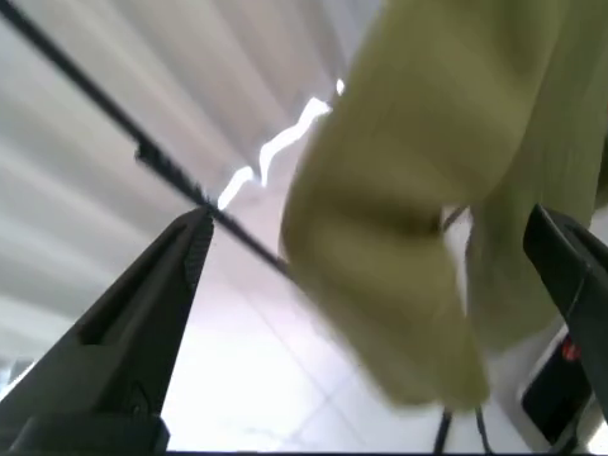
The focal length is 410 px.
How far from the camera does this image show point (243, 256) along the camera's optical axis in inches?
55.85

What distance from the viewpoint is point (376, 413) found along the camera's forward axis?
0.998 m

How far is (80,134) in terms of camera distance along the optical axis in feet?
3.899

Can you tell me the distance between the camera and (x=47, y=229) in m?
1.273

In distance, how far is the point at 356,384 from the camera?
1.056m

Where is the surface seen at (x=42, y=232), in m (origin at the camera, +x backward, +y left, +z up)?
(-1.268, 0.765, -0.014)

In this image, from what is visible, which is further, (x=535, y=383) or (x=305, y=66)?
(x=305, y=66)

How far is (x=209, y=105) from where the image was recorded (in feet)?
4.453

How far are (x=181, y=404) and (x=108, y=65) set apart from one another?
97.5 cm

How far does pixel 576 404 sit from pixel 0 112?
1.385 m

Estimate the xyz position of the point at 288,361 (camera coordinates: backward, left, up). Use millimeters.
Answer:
(-1168, 41, -378)

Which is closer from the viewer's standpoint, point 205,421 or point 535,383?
point 535,383

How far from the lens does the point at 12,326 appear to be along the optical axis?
1.357 metres

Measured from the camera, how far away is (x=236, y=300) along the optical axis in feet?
4.416

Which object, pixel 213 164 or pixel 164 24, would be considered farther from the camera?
pixel 213 164

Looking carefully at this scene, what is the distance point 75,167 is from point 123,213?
21.1cm

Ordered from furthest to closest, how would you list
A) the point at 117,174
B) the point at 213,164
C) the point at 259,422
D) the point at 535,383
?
the point at 213,164
the point at 117,174
the point at 259,422
the point at 535,383

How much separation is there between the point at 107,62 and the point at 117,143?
0.760ft

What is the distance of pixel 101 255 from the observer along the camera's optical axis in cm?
142.2

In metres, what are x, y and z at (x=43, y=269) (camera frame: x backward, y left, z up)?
(-1.342, 0.807, -0.129)

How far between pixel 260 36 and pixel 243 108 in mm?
240

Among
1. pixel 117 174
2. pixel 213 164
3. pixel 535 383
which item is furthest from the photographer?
pixel 213 164

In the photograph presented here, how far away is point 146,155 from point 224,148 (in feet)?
2.918
